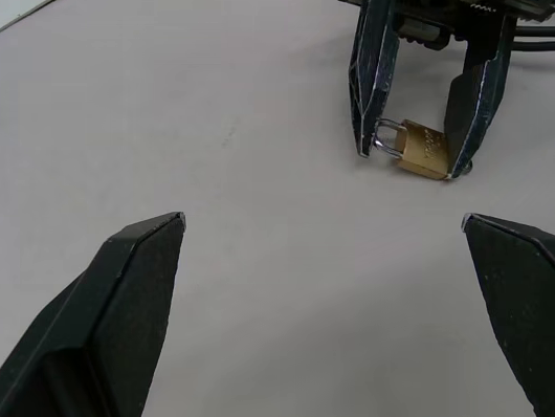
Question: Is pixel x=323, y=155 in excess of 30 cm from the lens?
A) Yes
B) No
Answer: B)

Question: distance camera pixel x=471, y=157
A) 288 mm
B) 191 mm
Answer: B)

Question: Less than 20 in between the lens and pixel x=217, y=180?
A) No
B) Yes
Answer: B)

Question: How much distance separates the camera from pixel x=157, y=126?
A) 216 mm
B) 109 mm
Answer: A)

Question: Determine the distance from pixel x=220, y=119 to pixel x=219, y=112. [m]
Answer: 0.005 m

